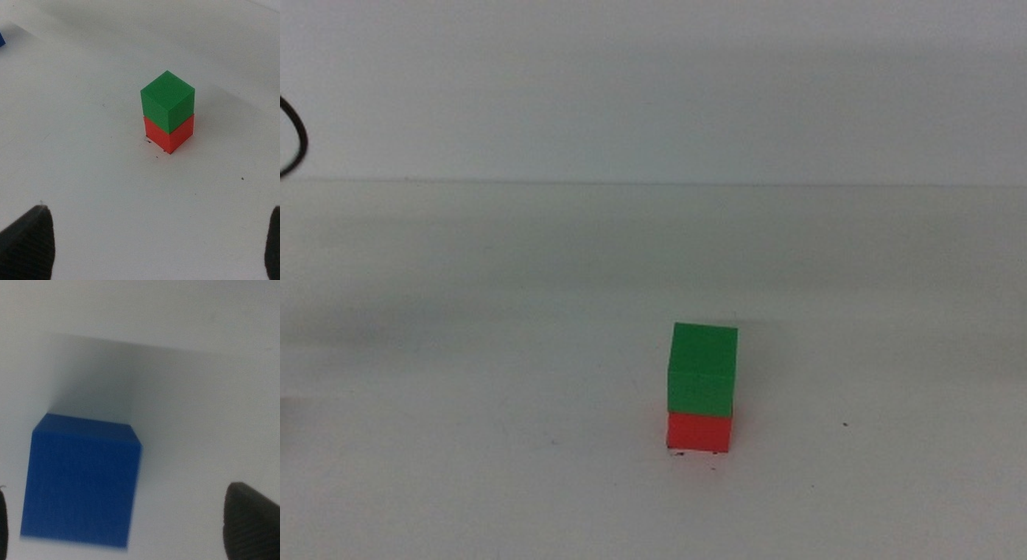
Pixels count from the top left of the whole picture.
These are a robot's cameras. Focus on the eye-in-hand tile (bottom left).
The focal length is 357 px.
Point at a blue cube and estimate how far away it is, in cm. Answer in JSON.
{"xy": [83, 480], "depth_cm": 16.7}
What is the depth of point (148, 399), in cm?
20.7
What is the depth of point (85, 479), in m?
0.167
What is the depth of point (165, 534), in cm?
22.1
